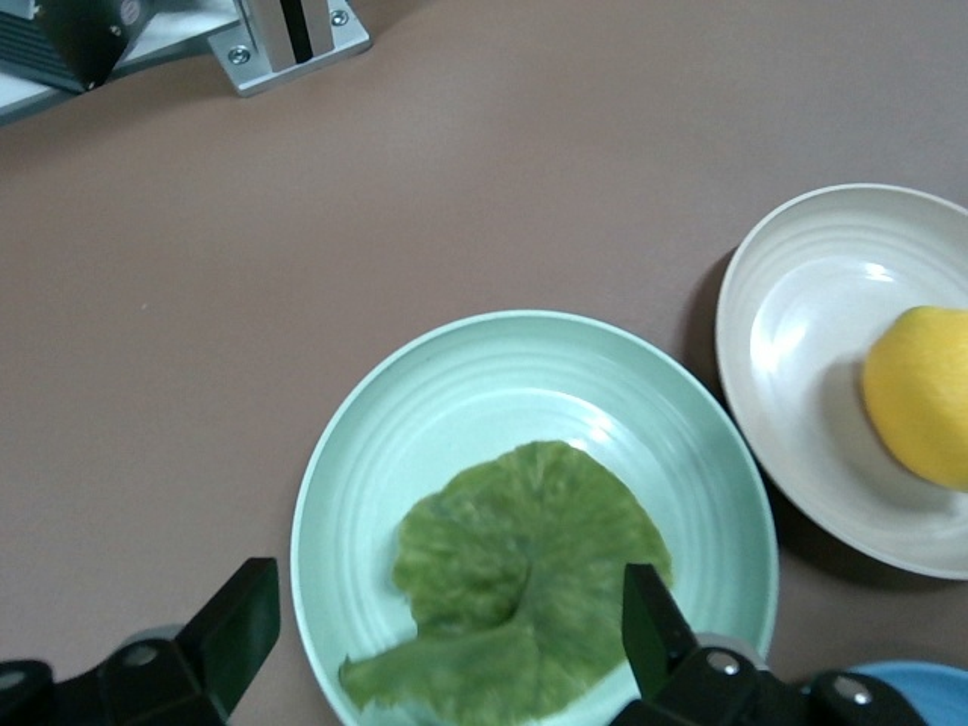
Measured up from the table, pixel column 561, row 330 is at 2 cm.
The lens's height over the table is 27 cm.
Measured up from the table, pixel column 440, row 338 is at 3 cm.
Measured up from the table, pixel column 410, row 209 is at 0 cm.
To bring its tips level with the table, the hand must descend 9 cm.
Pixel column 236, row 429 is 0 cm above the table.
